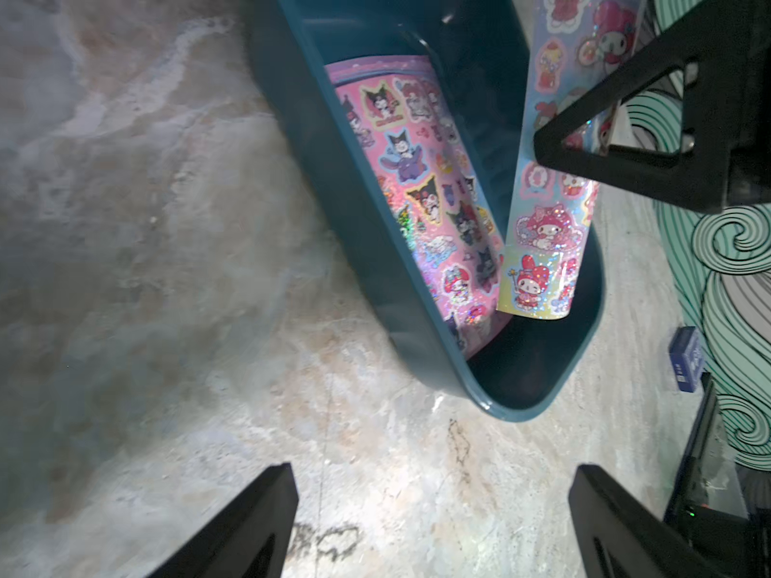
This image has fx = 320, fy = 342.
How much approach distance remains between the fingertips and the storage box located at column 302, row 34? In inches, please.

3.0

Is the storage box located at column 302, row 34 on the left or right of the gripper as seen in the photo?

left

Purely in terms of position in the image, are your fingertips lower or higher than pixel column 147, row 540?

higher

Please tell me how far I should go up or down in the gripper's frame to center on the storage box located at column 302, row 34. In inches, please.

up by 4.4

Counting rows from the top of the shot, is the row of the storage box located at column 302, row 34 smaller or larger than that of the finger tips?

smaller

